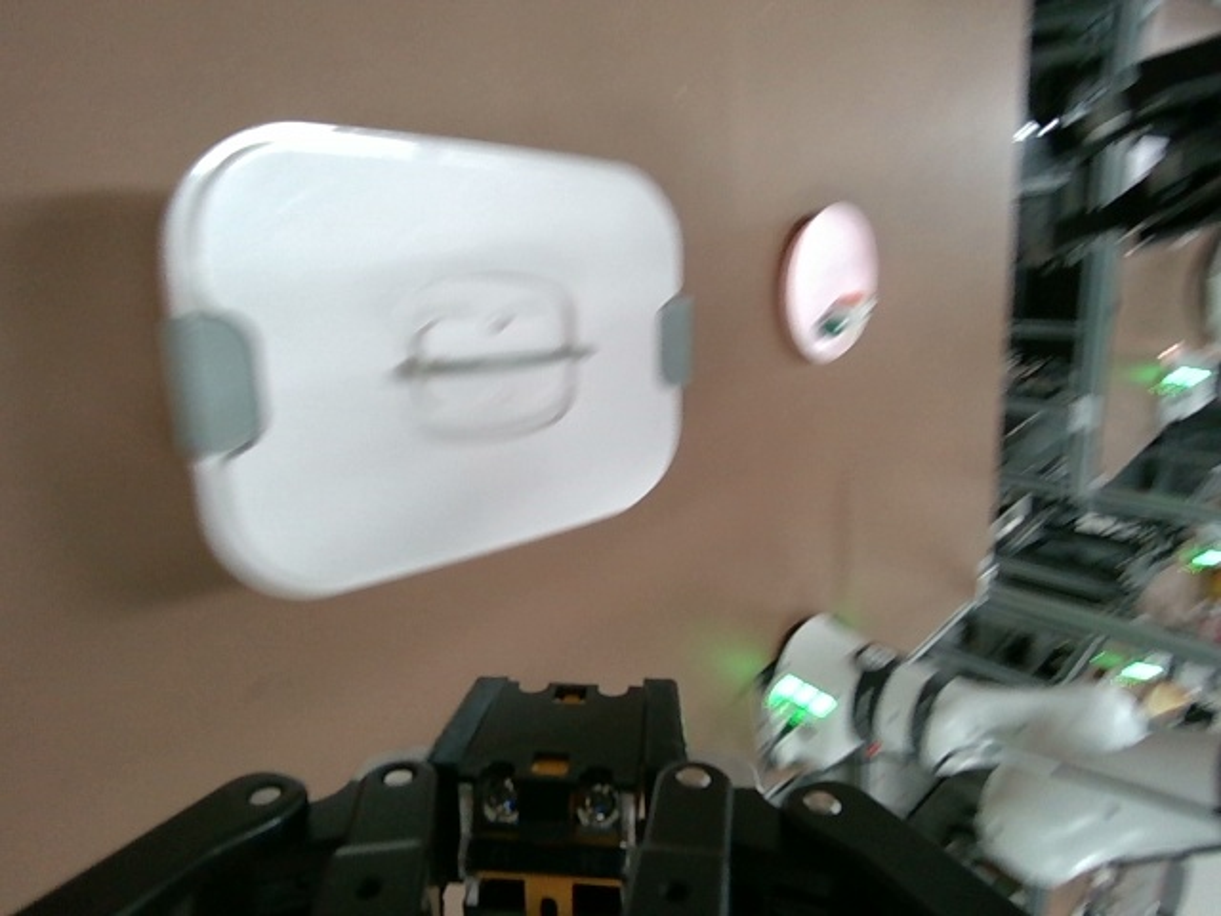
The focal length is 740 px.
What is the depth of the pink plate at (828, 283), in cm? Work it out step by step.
Real size: about 18.9 cm
Edges: (828, 207), (828, 361)
Size in the image = 361 - 207 = 154 px
Distance = focal length * real size / size in the image = 740 * 18.9 / 154 = 90.8 cm
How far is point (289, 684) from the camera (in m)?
0.55
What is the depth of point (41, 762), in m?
0.45
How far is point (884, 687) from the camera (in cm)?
92.4
